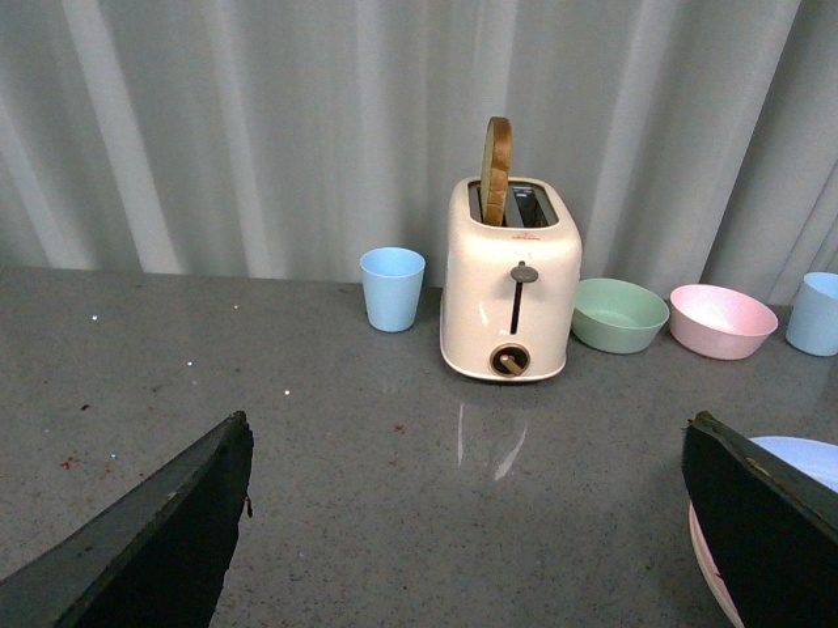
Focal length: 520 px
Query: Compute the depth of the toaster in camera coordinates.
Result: 18.4 inches
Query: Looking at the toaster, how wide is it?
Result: 5.0 inches
